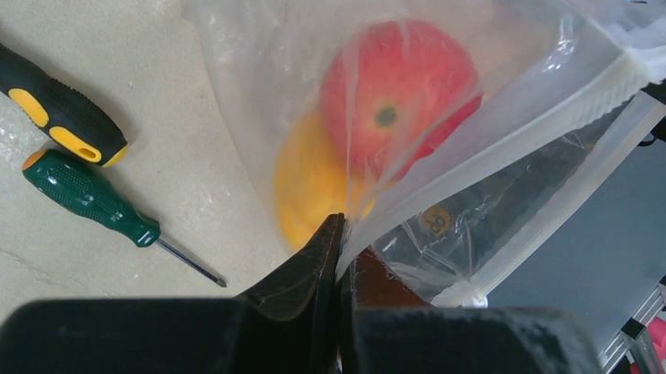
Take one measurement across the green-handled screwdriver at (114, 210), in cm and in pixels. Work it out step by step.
Physical size ≈ 15.8 cm
Opposite edges: (30, 157), (224, 280)
Apparent size = √((224 − 30)² + (280 − 157)²) = 230 px
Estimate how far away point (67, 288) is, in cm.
26.8
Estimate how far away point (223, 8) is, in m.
0.26
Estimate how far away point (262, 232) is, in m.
0.32
